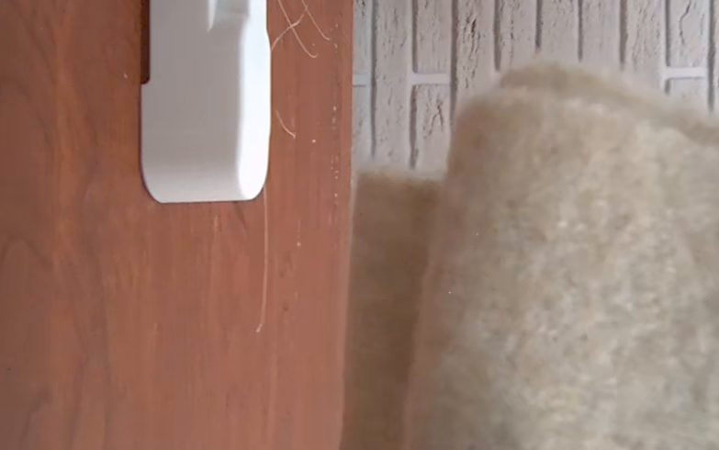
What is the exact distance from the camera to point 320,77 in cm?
52.1

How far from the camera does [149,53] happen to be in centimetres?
27.0

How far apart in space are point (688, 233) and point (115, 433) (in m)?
0.228

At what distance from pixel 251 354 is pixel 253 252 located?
0.189 ft

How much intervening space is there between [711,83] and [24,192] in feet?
2.100

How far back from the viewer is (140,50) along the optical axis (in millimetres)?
265

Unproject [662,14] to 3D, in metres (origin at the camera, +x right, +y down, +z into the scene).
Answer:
(0.324, -0.210, 0.623)

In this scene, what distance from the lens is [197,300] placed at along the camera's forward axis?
31.3cm

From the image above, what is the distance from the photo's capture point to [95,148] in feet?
0.781

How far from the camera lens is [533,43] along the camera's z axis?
0.654 meters

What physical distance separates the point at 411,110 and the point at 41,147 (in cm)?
50.8

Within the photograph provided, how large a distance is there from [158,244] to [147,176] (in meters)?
0.029

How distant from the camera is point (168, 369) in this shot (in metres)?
0.289

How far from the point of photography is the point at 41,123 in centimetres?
21.2

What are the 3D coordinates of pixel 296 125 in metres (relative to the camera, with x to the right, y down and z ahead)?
(-0.044, -0.068, 0.458)

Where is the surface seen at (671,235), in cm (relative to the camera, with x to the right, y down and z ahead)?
(4.9, 0.2, 9.1)

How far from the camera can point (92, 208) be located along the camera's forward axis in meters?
0.237
